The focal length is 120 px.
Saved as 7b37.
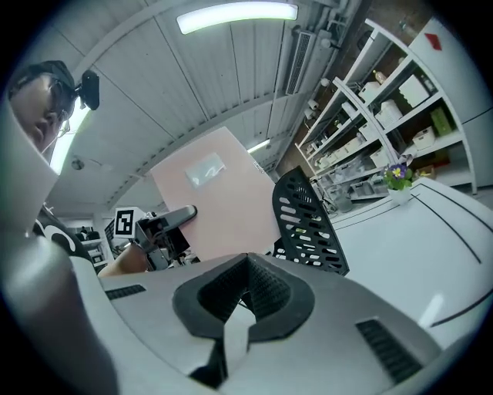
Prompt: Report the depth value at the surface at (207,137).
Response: 28.5 centimetres

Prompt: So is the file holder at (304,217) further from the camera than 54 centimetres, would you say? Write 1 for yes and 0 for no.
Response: 0

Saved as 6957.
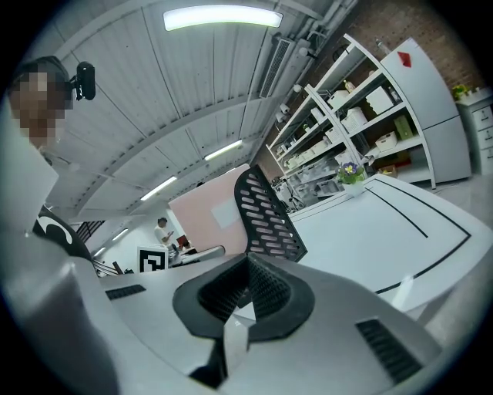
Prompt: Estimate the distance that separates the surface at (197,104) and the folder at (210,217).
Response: 246.0 centimetres

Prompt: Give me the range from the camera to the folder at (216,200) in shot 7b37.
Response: 25.0 centimetres

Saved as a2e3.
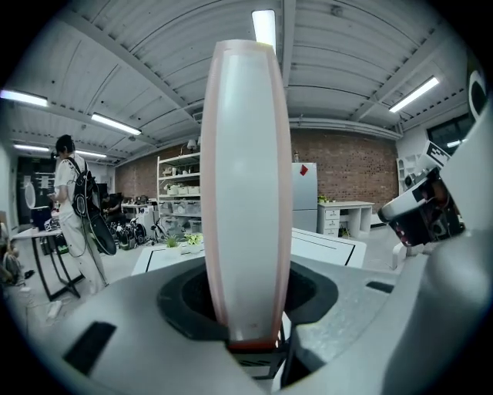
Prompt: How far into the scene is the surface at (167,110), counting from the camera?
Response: 198.2 centimetres

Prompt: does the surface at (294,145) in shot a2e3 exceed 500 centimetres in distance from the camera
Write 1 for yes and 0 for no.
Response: 0

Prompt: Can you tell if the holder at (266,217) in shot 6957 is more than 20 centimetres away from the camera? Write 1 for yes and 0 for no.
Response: 1

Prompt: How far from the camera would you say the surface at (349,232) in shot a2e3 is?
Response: 220.3 centimetres

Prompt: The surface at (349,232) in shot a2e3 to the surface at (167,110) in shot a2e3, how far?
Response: 512.8 centimetres

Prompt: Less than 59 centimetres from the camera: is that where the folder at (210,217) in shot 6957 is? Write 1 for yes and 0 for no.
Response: 1

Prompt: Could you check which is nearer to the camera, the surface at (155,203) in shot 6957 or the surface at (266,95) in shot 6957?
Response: The surface at (266,95) in shot 6957

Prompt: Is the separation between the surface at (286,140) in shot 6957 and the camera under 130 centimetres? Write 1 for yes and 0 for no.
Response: 0

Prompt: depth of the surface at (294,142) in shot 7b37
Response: 412.9 centimetres

